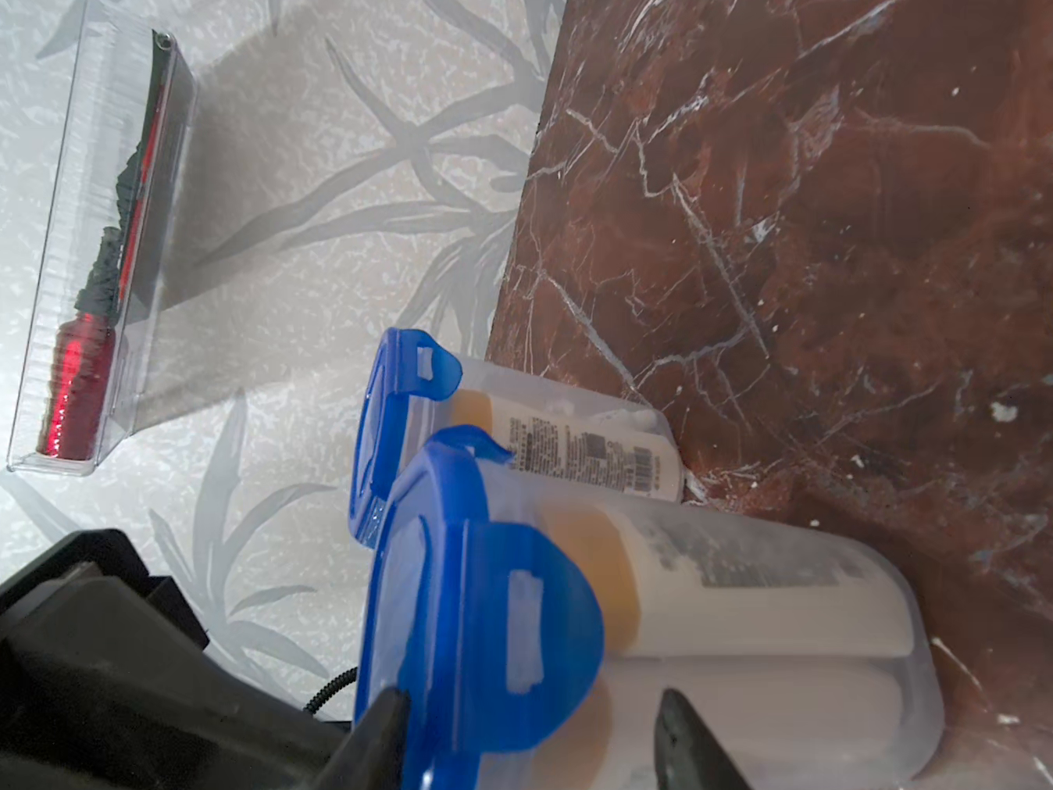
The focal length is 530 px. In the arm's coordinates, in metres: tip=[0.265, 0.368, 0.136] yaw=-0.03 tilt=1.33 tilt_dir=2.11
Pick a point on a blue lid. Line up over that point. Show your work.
Blue lid: at (483, 609)
Where the gripper would land: (844, 714)
Offset right in the image ~ 0.009 m, after correcting for the viewing angle (in raw pixels, the point is left of the landing spot)
Offset up in the image ~ 0.013 m
Image right, in the arm's axes = (cos(yaw), sin(yaw)) = (cos(-0.03), sin(-0.03)) = (1.000, -0.030)
Image up, in the arm's axes = (-sin(yaw), cos(yaw)) = (0.030, 1.000)
Move = offset right * image right + offset up * image up = 0.009 * (1.000, -0.030) + 0.013 * (0.030, 1.000) = (0.009, 0.013) m
New position = tip + move = (0.265, 0.368) + (0.009, 0.013) = (0.274, 0.381) m
Length of the move = sqrt(0.009**2 + 0.013**2) = 0.016 m
Lined up to begin with (within 0.02 m)? 0.016 < 0.02, so yes
